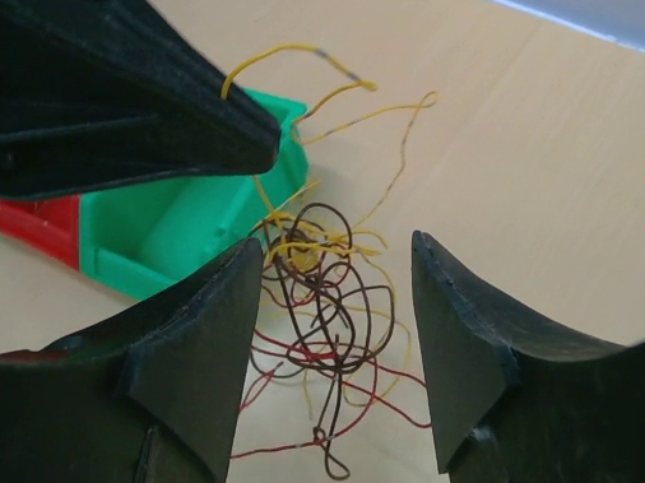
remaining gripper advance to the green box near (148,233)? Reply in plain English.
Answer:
Approx. 16.3 cm.
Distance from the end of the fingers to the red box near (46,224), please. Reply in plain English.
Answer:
About 35.0 cm.
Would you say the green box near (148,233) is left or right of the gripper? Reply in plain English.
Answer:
Left!
